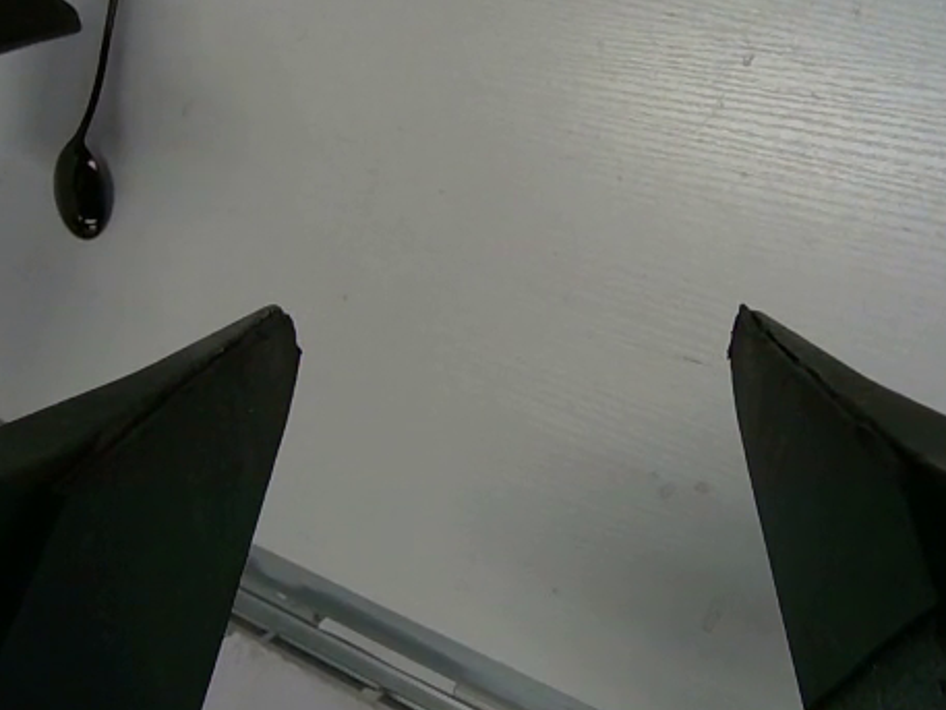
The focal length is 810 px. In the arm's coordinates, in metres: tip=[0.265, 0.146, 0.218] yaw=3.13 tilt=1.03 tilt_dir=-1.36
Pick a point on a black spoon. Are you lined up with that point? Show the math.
Black spoon: pixel (83, 183)
Where the gripper would land, going straight down: (698, 325)
Error right in the picture ≈ -0.338 m
Error up in the picture ≈ 0.075 m
Picture right, in the arm's axes = (cos(yaw), sin(yaw)) = (cos(3.13), sin(3.13)) = (-1.000, 0.012)
Picture up, in the arm's axes = (-sin(yaw), cos(yaw)) = (-0.012, -1.000)
Move = error right × picture right + error up × picture up = -0.338 × (-1.000, 0.012) + 0.075 × (-0.012, -1.000) = (0.337, -0.079) m
Goal = tip + move = (0.265, 0.146) + (0.337, -0.079) = (0.602, 0.067) m
Length of the move = √(0.337² + (-0.079)²) = 0.346 m
Lined up (within 0.02 m)? 0.346 ≥ 0.02, so no
